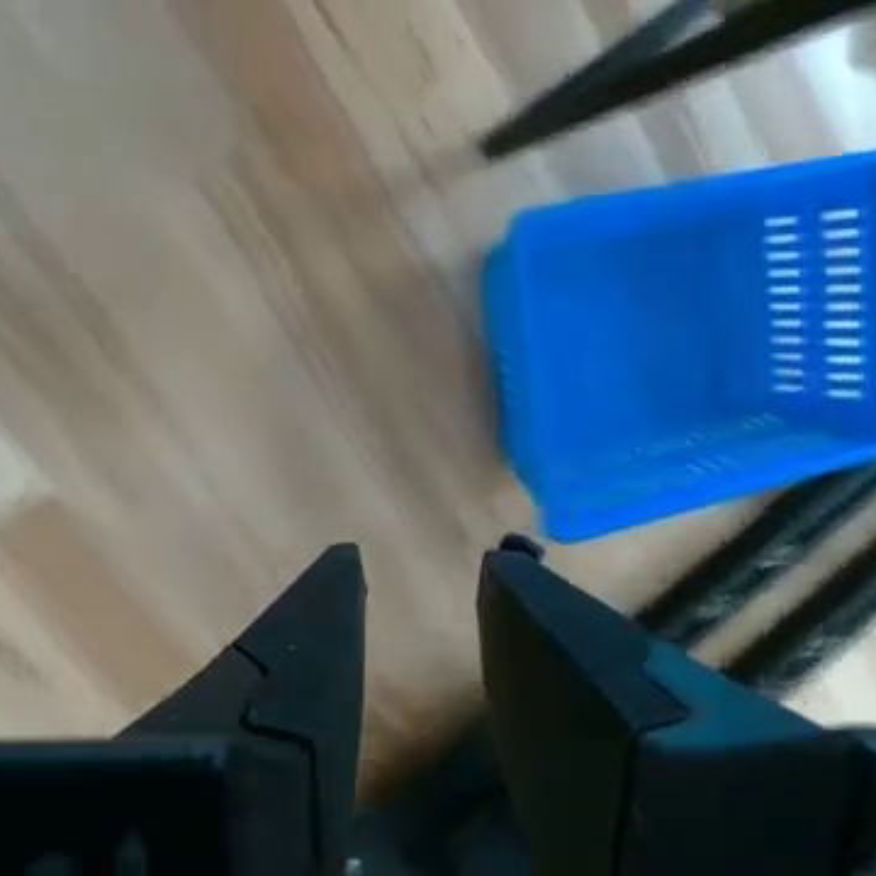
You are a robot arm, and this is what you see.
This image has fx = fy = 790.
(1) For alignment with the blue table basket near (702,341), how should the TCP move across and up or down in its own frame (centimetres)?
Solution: 14.2 centimetres to the right, 2.4 centimetres down
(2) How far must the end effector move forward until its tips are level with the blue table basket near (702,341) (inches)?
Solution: Around 9.4 inches
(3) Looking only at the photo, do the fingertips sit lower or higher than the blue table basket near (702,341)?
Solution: Lower
